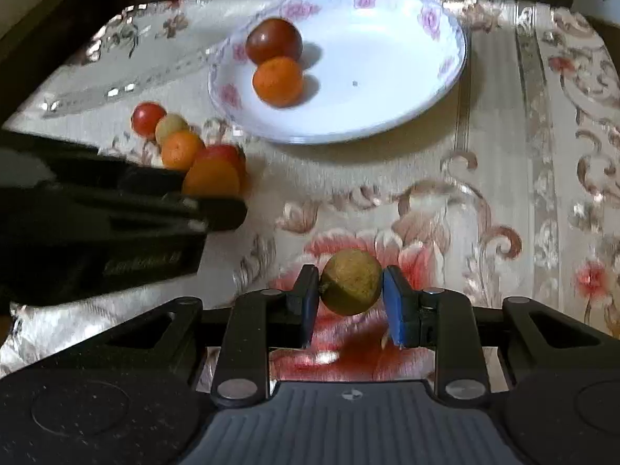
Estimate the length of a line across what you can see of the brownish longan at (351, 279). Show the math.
Real size ≈ 2.4 cm
Edges: (351, 247), (351, 316)
Size in the image = 316 − 247 = 69 px
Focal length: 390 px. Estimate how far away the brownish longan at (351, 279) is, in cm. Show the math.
Depth = focal length × real size / size in the image = 390 × 2.4 / 69 = 13.6 cm
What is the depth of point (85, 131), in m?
0.286
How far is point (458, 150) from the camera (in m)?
0.228
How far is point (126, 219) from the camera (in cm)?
11.0
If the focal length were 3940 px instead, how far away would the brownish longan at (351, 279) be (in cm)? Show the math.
Depth = focal length × real size / size in the image = 3940 × 2.4 / 69 = 137.0 cm
